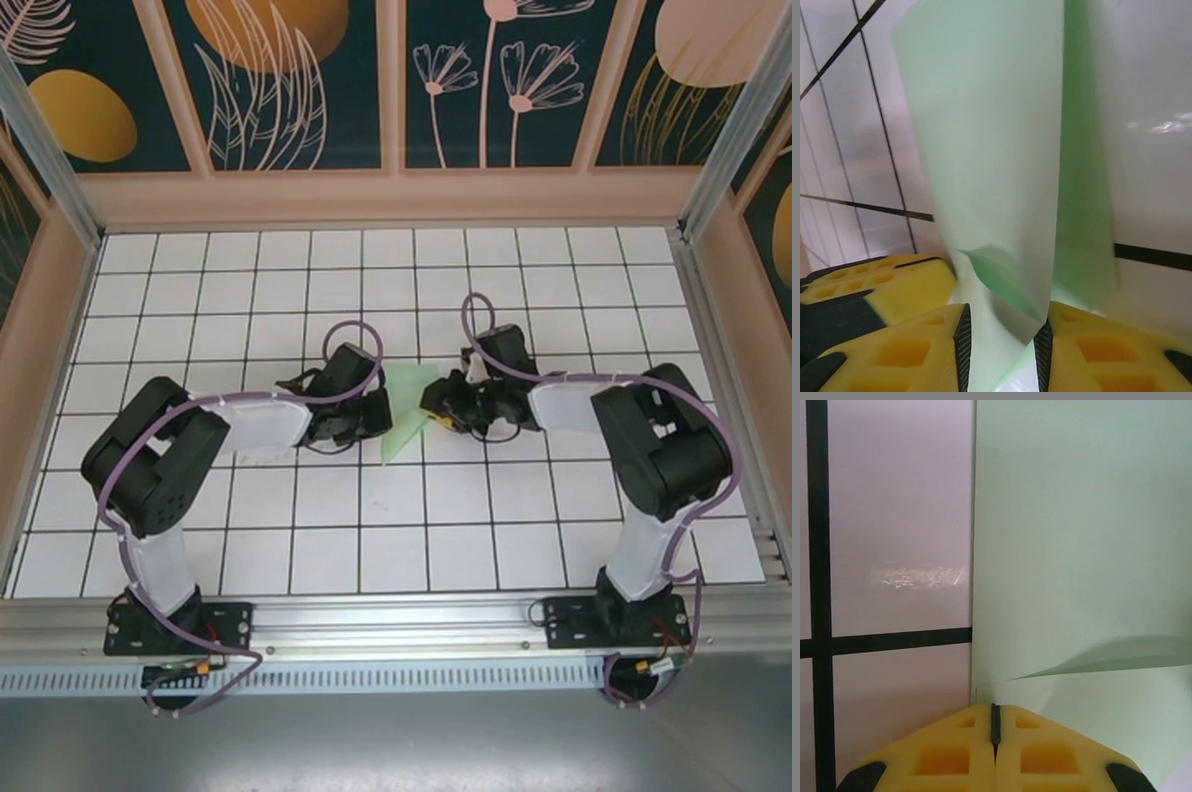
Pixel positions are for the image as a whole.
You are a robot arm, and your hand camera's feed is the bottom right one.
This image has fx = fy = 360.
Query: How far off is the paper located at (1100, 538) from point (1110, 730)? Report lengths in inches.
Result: Close to 2.5 inches.
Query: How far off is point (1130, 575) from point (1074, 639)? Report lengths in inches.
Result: Close to 1.2 inches.
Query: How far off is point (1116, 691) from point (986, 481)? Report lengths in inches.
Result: Close to 3.1 inches.
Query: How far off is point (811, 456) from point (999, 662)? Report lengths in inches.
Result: Close to 2.6 inches.
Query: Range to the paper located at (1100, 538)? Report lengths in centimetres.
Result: It's roughly 11.0 centimetres from the lens.
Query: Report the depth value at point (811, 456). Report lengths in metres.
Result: 0.071 metres or so.
